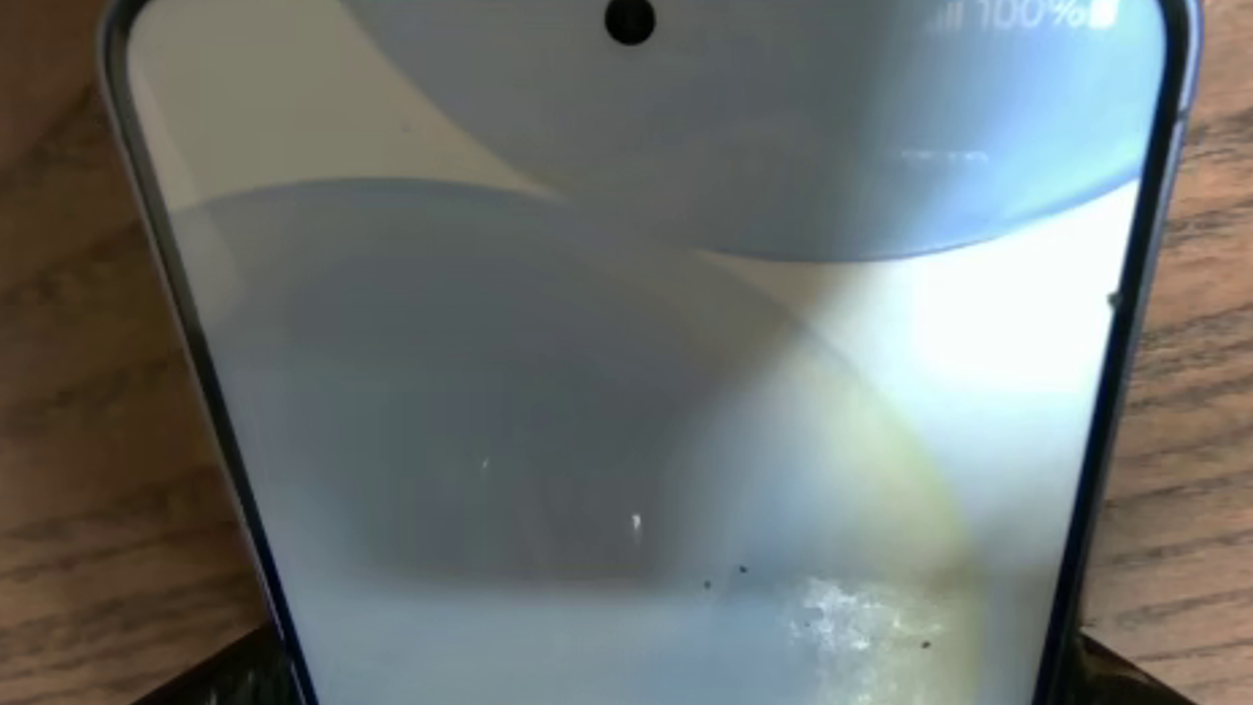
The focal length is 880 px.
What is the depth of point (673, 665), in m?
0.081
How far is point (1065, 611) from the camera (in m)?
0.079
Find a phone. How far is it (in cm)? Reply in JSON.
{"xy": [660, 212], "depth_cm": 6.1}
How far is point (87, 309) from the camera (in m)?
0.078
